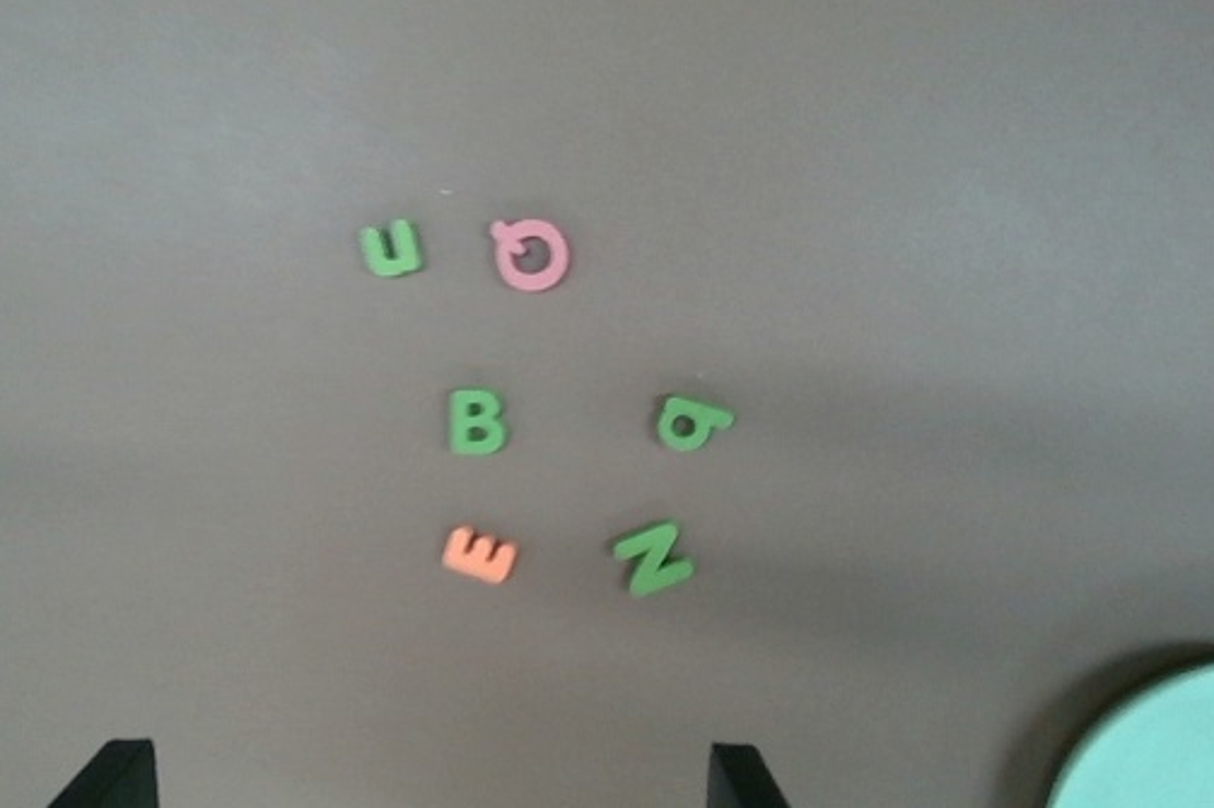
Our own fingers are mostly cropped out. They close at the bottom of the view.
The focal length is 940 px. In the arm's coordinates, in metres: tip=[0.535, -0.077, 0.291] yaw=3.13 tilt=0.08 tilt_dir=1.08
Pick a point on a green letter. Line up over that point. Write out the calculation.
Green letter: at (645, 546)
Going straight down, the gripper lands at: (491, 474)
Offset right in the picture ≈ 0.074 m
Offset up in the picture ≈ -0.036 m
Picture right, in the arm's axes = (cos(yaw), sin(yaw)) = (cos(3.13), sin(3.13)) = (-1.000, 0.012)
Picture up, in the arm's axes = (-sin(yaw), cos(yaw)) = (-0.012, -1.000)
Move = offset right * picture right + offset up * picture up = 0.074 * (-1.000, 0.012) + (-0.036) * (-0.012, -1.000) = (-0.074, 0.037) m
New position = tip + move = (0.535, -0.077) + (-0.074, 0.037) = (0.461, -0.040) m
Length of the move = sqrt((-0.074)^2 + 0.037^2) = 0.083 m
Already lined up (within 0.02 m)? 0.083 >= 0.02, so no
